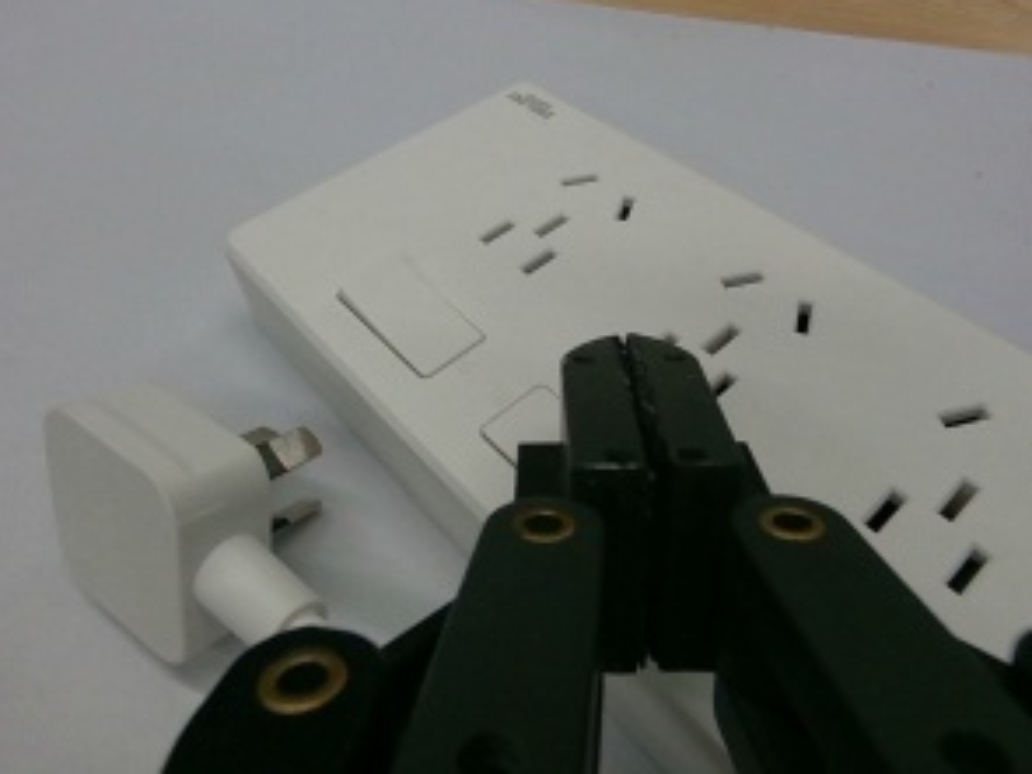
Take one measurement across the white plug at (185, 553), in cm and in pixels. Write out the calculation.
Actual size ≈ 3.8 cm
Opposite edges: (182, 403), (188, 655)
Apparent size = √((188 − 182)² + (655 − 403)²) = 252 px
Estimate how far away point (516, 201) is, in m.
0.16
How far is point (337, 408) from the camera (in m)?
0.15
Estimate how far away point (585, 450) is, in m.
0.08
